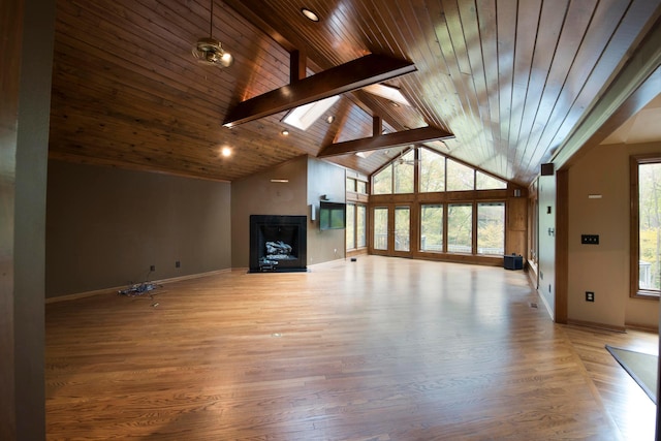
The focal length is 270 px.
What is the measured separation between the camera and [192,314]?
386cm

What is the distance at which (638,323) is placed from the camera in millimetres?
3467

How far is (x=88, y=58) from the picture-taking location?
2900 millimetres

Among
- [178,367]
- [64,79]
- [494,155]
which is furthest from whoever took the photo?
[494,155]

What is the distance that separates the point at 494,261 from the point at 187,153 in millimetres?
8327

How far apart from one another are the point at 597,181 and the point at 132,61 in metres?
5.77

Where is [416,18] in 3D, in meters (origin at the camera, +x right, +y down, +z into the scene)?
(0.58, -1.36, 1.84)

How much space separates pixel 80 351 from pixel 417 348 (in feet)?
11.3

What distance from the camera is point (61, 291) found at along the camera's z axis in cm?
434

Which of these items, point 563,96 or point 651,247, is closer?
point 563,96

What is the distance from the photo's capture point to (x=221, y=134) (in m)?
4.99

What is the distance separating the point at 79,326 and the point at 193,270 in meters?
2.87

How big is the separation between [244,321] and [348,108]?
4592 mm

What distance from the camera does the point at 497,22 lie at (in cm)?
153

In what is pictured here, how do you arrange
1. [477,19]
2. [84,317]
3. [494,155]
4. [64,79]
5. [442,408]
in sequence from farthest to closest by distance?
[494,155] > [84,317] > [64,79] > [442,408] > [477,19]

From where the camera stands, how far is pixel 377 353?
275cm

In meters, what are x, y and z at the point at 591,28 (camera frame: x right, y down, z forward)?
(1.26, -0.93, 1.33)

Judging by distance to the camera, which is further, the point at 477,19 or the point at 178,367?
the point at 178,367

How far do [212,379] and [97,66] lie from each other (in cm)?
349

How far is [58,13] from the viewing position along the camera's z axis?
2.44m

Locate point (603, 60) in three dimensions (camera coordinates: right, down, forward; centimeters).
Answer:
(155, -91, 156)

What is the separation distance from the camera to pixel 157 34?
296cm

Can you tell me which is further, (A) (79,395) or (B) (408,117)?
(B) (408,117)
